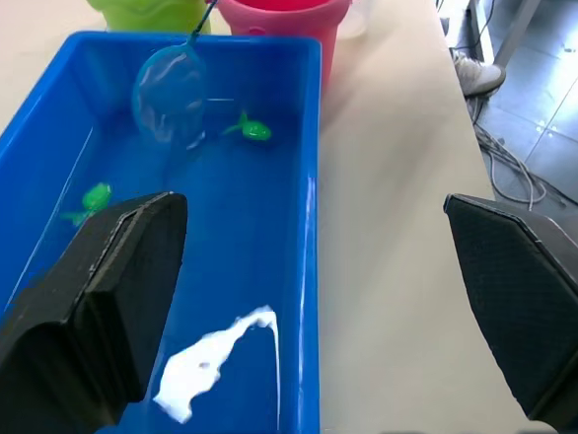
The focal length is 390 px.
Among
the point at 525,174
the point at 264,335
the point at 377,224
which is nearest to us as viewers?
the point at 264,335

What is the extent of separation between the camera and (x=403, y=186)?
0.316 meters

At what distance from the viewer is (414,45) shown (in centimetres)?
43.8

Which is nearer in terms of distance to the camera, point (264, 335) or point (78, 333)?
point (78, 333)

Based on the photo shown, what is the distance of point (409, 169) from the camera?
1.079 ft

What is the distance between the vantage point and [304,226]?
0.667 feet

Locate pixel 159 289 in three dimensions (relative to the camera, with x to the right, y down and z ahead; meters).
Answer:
(-0.026, 0.014, 0.077)

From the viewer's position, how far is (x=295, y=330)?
17.3cm

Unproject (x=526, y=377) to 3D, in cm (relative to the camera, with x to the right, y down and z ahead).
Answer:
(4.4, 2.9, 6.9)

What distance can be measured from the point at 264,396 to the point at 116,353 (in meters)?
0.159

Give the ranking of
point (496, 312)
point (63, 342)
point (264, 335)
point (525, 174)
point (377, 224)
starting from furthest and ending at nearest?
1. point (525, 174)
2. point (377, 224)
3. point (264, 335)
4. point (496, 312)
5. point (63, 342)

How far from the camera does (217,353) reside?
8.53 inches

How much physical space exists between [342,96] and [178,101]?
0.169 metres

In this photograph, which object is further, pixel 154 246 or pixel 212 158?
pixel 212 158

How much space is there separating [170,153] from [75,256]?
255 mm

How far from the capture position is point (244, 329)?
22.5 centimetres

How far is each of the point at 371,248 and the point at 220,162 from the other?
0.434 ft

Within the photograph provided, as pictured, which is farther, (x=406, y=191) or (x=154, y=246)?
(x=406, y=191)

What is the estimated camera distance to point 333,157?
0.329 meters

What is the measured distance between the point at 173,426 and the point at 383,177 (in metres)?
0.233

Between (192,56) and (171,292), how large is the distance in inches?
9.25

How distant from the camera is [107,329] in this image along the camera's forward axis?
0.061m

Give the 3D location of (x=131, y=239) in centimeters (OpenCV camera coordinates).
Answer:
(-2.7, 0.4, 6.6)
